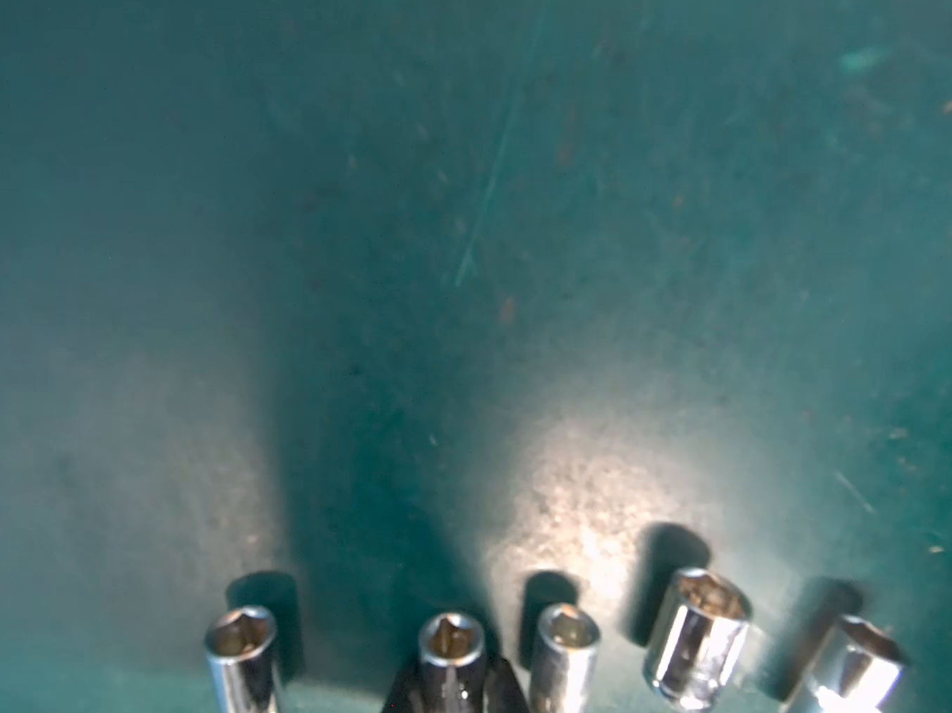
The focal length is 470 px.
What's the physical length of the outer socket located at x=699, y=632?
~24 mm.

camera to the outer socket located at x=699, y=632 distance pls
~82 mm.

